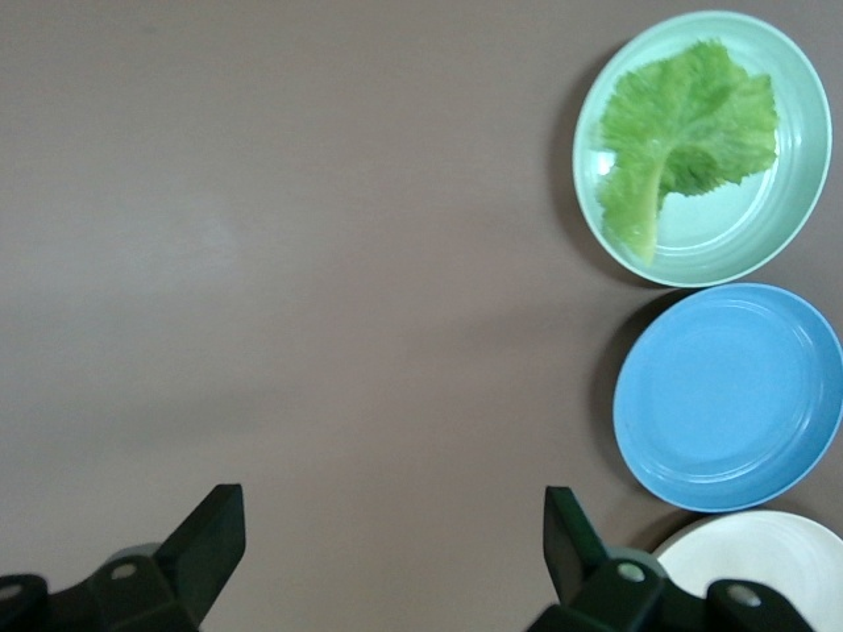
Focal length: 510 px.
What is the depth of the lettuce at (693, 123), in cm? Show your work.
True size ~ 14.1 cm
Opposite edges: (598, 199), (752, 76)
Size in the image = sqrt((752 - 598)**2 + (199 - 76)**2) = 197 px
Distance from the camera = focal length * true size / size in the image = 510 * 14.1 / 197 = 36.5 cm
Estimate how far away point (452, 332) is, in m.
0.421
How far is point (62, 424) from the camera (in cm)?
41.7
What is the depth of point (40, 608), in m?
0.098
